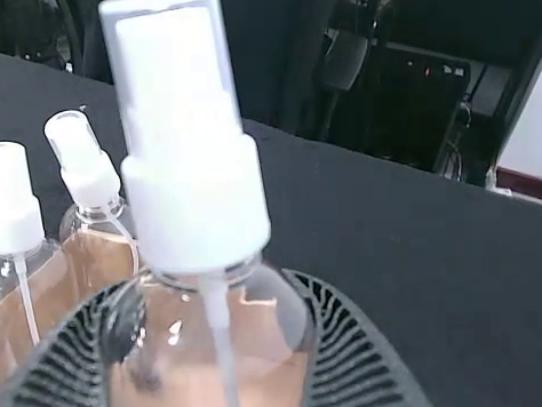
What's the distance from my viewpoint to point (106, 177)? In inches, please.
8.6

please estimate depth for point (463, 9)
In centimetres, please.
153.3

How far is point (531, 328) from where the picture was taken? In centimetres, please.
33.2

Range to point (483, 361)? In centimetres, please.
30.9

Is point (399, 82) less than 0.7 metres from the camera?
Nope

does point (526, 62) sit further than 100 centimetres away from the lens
Yep

